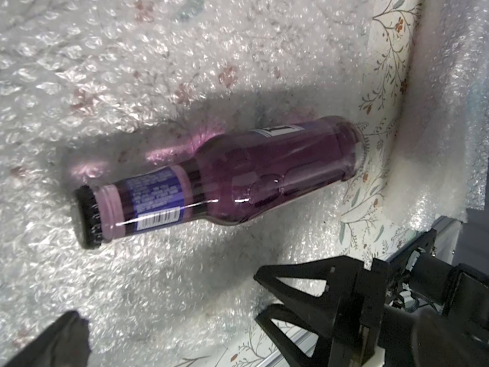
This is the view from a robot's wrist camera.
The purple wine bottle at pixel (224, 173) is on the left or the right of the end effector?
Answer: left
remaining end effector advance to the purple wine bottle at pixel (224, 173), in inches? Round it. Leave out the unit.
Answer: 4
